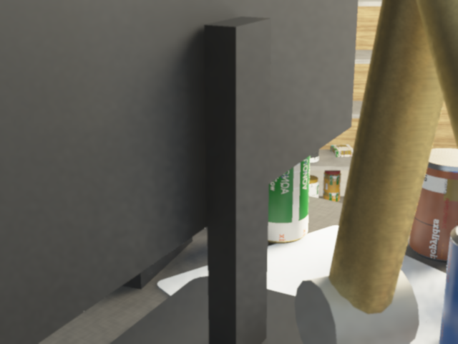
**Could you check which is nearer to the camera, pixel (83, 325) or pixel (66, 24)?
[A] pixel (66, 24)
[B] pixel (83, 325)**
A

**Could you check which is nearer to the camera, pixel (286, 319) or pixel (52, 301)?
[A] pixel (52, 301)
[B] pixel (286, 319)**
A

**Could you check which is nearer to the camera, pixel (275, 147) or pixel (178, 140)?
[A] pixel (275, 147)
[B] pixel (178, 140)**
B

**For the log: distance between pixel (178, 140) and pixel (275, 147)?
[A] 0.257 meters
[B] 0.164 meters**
B

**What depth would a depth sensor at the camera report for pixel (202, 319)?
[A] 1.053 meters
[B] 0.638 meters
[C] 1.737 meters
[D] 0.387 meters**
B

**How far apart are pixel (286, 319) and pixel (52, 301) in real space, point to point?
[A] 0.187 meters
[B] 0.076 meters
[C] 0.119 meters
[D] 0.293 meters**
D

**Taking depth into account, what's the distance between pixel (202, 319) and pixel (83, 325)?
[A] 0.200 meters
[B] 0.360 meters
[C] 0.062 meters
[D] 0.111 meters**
D

